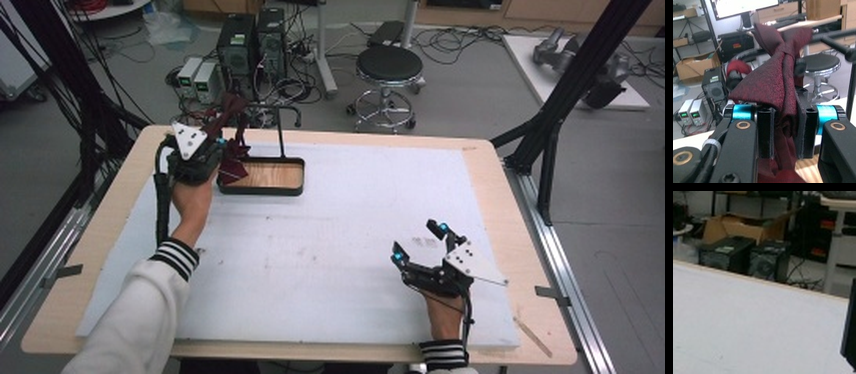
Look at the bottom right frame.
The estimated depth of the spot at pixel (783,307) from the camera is 0.4 meters.
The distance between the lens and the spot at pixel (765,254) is 1.8 meters.
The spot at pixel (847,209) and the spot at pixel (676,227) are 1.9 meters apart.
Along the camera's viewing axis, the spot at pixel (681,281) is 0.4 meters out.
